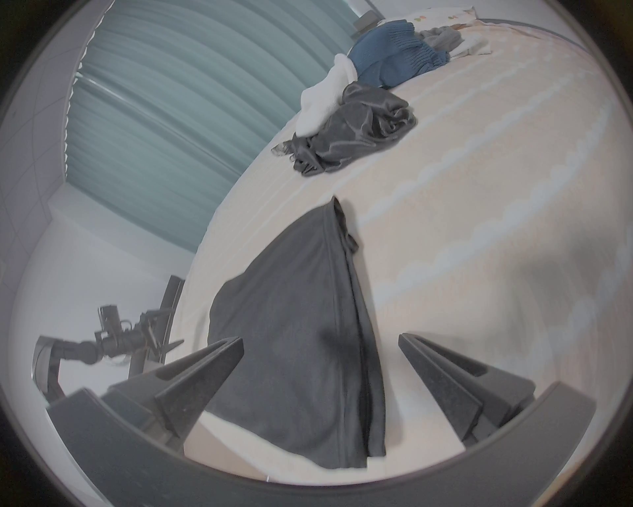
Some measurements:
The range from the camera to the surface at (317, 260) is 159 mm.
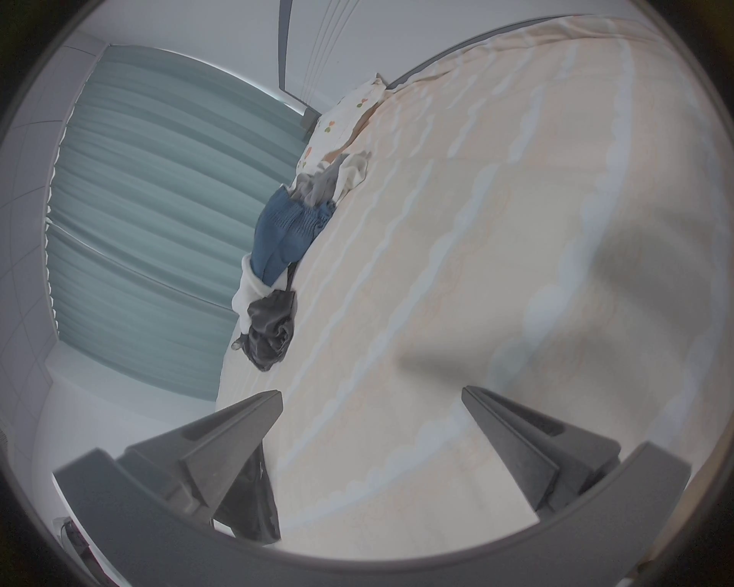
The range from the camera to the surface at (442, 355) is 108 mm.
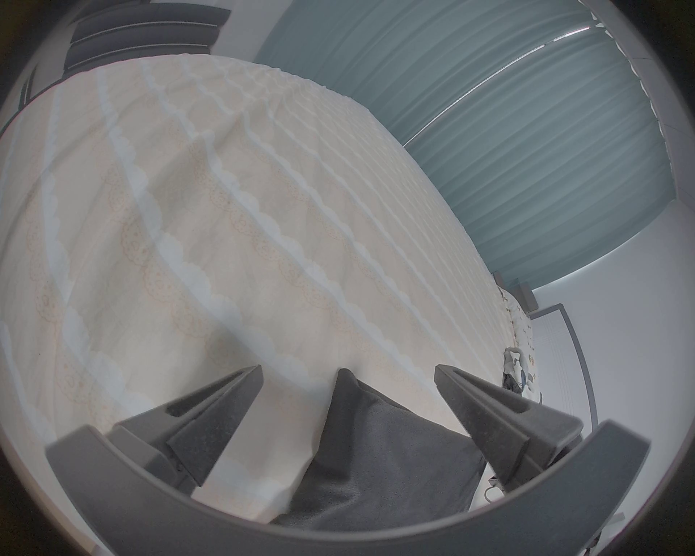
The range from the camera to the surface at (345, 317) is 165 mm.
